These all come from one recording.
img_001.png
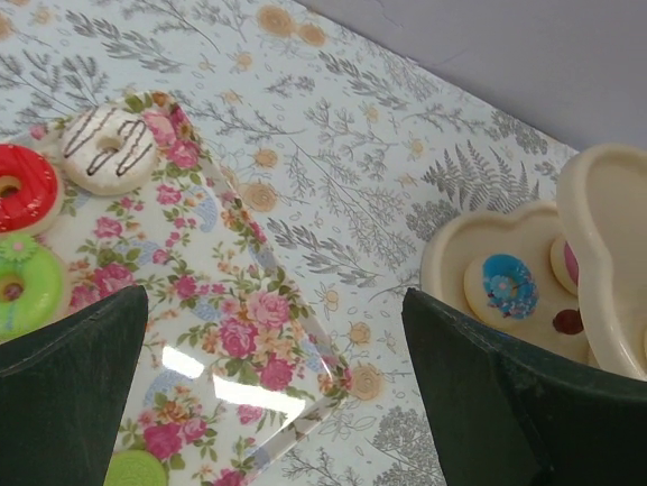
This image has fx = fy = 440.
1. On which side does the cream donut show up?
Left
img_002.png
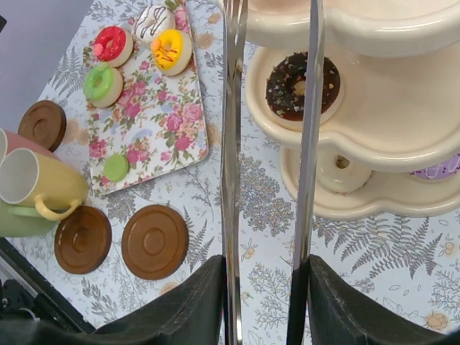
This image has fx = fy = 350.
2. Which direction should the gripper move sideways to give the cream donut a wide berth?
Left
